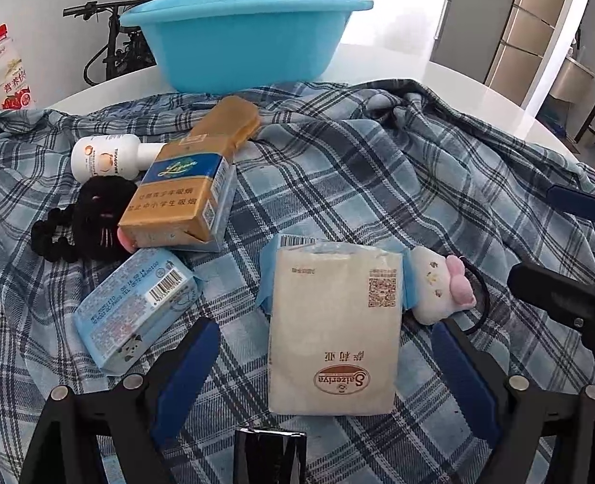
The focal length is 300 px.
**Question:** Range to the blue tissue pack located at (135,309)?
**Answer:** 13.4 cm

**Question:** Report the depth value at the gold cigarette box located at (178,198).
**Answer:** 14.9 cm

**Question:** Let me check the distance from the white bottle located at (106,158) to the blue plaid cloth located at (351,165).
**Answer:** 19.6 cm

